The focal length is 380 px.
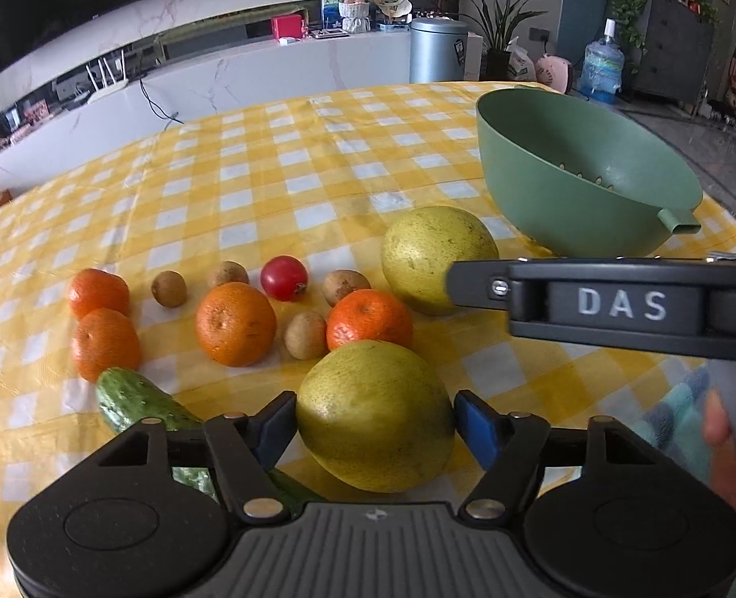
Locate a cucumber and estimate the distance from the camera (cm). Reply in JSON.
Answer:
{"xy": [141, 403], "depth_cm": 14.9}

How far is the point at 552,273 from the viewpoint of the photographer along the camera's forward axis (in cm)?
8.3

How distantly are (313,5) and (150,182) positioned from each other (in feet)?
5.57

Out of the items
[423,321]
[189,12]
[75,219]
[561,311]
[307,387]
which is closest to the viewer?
[561,311]

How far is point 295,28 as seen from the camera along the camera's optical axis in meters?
1.40

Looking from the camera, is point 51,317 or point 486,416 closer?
point 486,416

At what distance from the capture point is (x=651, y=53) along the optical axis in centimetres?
165.8

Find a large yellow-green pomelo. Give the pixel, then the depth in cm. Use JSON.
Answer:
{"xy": [374, 416], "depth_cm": 11.9}

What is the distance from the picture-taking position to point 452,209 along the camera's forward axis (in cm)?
20.1

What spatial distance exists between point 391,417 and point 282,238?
7.61 inches

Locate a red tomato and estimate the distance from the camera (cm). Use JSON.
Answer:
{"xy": [284, 278], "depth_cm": 22.5}

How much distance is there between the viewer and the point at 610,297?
0.07 m

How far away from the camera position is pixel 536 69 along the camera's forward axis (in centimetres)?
178.9

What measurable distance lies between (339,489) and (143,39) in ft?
6.58

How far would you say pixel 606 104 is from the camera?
1.84 m

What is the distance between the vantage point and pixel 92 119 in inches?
47.44

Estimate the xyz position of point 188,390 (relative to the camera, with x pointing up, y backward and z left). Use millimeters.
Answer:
(-51, -194, 102)

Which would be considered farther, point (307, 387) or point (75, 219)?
point (75, 219)

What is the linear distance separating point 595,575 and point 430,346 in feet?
0.57

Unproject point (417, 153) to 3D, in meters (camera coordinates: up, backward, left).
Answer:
(0.148, -0.364, -0.049)
